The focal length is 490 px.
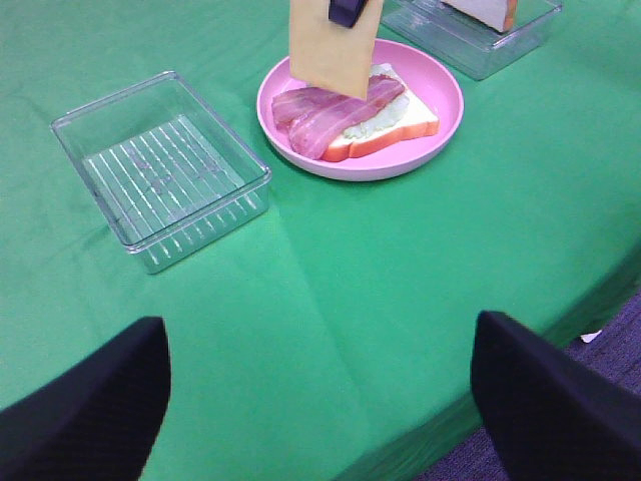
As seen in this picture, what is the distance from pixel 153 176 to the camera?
493mm

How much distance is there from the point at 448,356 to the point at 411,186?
0.169 m

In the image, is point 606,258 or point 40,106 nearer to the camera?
point 606,258

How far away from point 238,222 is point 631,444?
1.305ft

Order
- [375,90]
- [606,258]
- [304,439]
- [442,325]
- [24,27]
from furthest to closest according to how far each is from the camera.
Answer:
[24,27], [375,90], [606,258], [442,325], [304,439]

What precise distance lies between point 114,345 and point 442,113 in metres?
0.467

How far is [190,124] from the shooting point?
538 mm

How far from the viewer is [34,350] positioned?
383 millimetres

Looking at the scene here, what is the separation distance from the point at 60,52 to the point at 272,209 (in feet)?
1.280

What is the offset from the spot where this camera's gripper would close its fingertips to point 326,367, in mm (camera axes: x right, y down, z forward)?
(6, 79, 247)

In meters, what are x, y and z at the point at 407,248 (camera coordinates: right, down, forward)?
(0.077, 0.026, 0.432)

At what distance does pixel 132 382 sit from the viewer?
9.9 cm

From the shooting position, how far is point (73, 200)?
477 millimetres

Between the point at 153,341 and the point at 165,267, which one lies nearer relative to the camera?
the point at 153,341

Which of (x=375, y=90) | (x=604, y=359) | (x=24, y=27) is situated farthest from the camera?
(x=604, y=359)

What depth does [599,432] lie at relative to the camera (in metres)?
0.072

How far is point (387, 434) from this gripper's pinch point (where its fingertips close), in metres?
0.252

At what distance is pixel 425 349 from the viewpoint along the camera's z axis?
37.5 cm

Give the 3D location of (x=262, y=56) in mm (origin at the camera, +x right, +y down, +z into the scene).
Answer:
(-69, -201, 615)

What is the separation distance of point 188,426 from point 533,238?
12.50 inches

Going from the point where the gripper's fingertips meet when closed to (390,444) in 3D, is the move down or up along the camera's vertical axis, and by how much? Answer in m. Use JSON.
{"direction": "down", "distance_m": 0.122}

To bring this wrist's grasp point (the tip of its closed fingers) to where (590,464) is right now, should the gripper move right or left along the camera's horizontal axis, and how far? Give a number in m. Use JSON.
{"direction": "right", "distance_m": 0.040}

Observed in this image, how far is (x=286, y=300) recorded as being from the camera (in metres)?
0.403

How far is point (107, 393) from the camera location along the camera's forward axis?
0.089 metres

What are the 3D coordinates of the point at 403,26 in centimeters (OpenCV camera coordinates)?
(10.6, -24.0, 62.2)

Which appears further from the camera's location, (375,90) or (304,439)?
(375,90)

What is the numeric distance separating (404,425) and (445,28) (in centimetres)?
43.4
